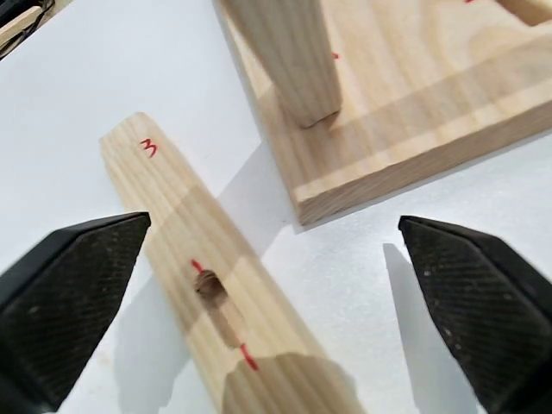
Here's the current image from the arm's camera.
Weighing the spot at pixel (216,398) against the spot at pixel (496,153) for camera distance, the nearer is the spot at pixel (216,398).
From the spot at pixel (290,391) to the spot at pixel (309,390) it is 0.006 m.
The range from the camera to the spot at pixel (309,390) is 0.087 m.
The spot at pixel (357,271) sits 0.111 m from the camera.
